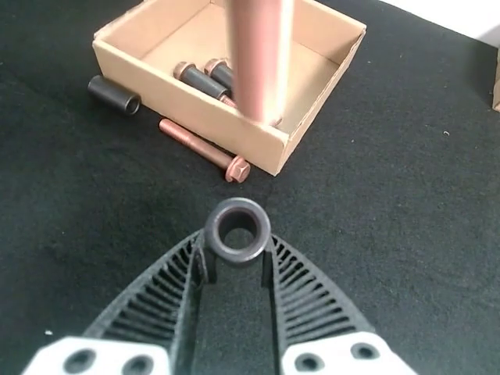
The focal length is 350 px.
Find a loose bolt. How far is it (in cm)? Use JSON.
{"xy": [203, 146], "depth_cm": 24.9}
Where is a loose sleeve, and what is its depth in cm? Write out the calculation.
Position in the image: (113, 94)
Edge pixels: (90, 80), (138, 108)
Size in the image = √((138 - 90)² + (108 - 80)²) = 56 px
Physical size ≈ 3.9 cm
Distance from the camera = focal length × physical size / size in the image = 350 × 3.9 / 56 = 24.4 cm
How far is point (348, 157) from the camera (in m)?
0.274
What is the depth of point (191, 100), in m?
0.237
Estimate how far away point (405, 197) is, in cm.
26.2
